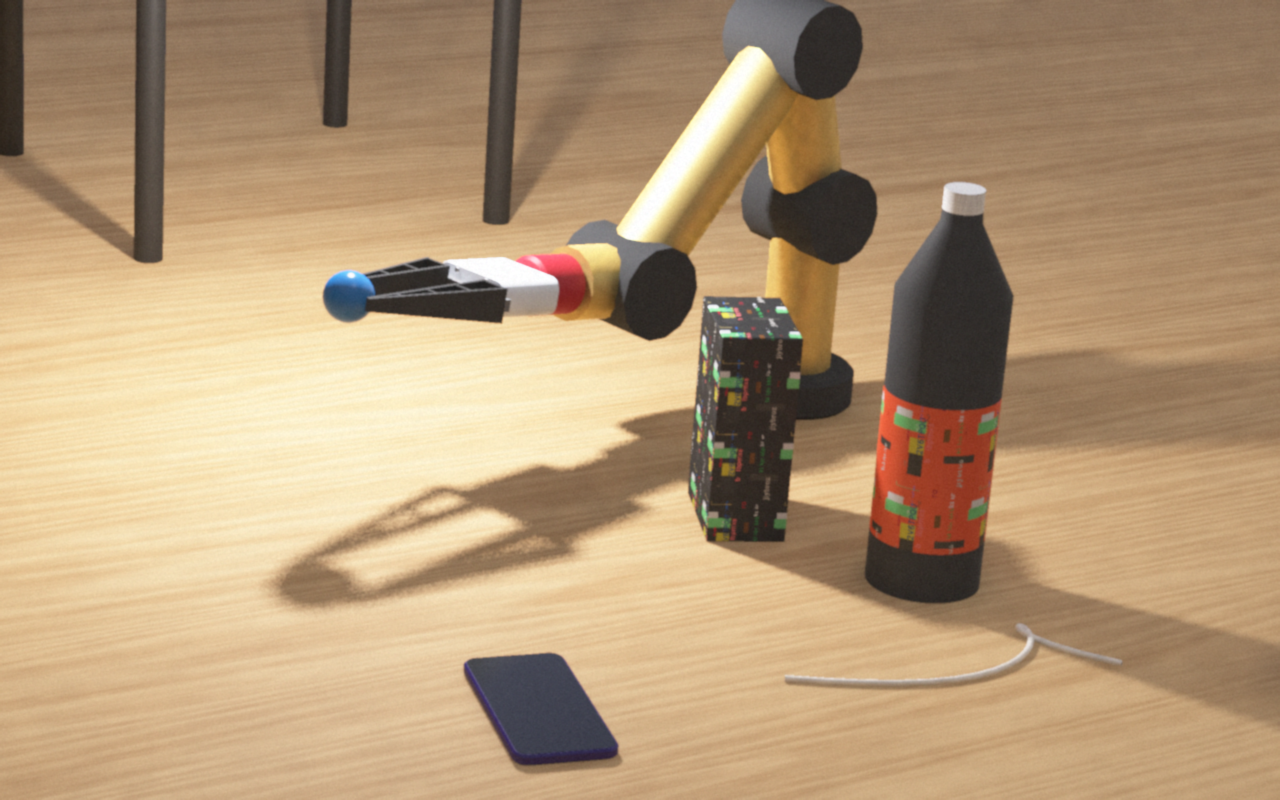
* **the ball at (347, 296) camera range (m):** 2.24
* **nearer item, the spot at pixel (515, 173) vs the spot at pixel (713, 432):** spot at pixel (713, 432)
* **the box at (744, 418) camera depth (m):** 2.29
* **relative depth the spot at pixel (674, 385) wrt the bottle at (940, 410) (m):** 0.46
